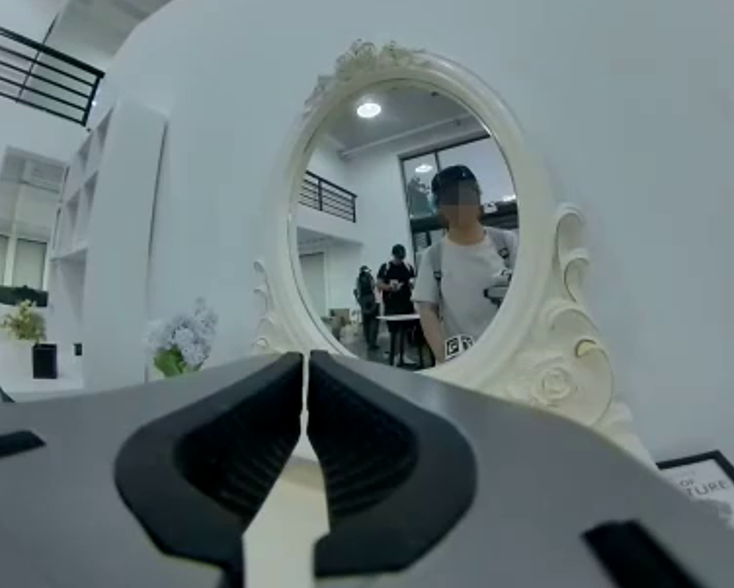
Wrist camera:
Is the camera closer to the surface at (x=371, y=4) than to the surface at (x=436, y=55)? Answer in JSON.
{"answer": false}
Which is at less depth: the surface at (x=336, y=280) or the surface at (x=336, y=393)? Answer in JSON.
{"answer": "surface at (x=336, y=393)"}
What's the camera's distance to the surface at (x=190, y=266) in millimetres? Answer in JSON.
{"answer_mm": 827}
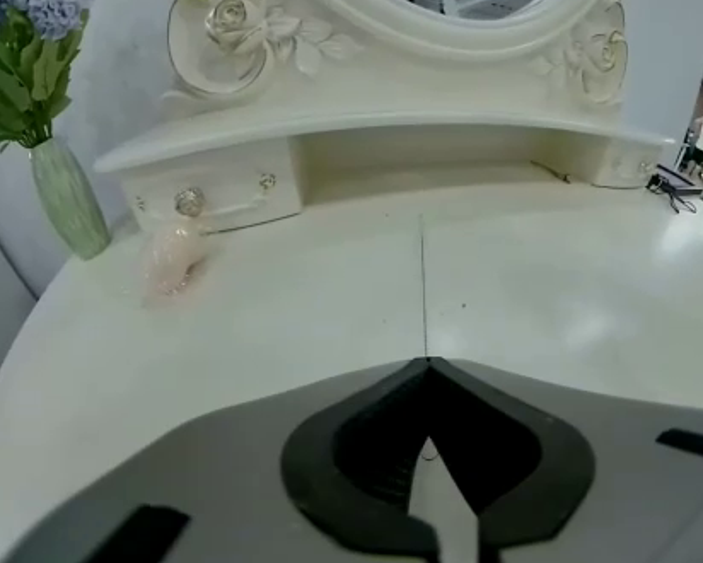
Is the camera closer to the surface at (x=453, y=152) than to the surface at (x=531, y=219)? Answer in JSON.
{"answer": false}
Which is at less depth: the surface at (x=311, y=258) or the surface at (x=255, y=210)? Answer in JSON.
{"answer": "surface at (x=311, y=258)"}
What's the camera's distance to the small drawer at pixel (x=212, y=197) in millimetres? Answer in JSON.
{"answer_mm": 212}
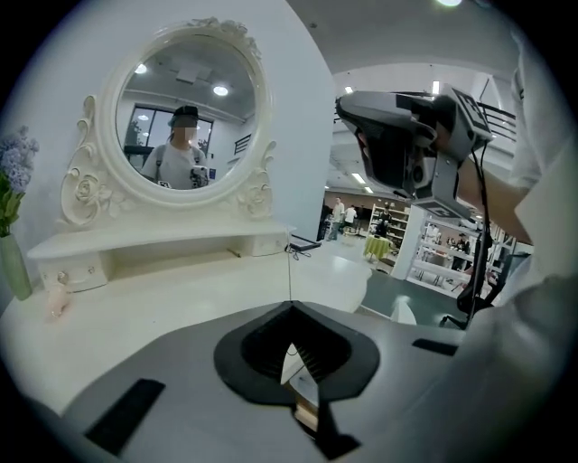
Is the camera closer to the thin pale stick at pixel (x=289, y=276) than to the surface at (x=284, y=174)? Answer in JSON.
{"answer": true}
Which is at less depth: the surface at (x=290, y=109) or the surface at (x=308, y=232)? Answer in JSON.
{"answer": "surface at (x=290, y=109)"}
What's the camera's distance to the surface at (x=171, y=284) in millimetres? Answer in JSON.
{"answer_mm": 215}
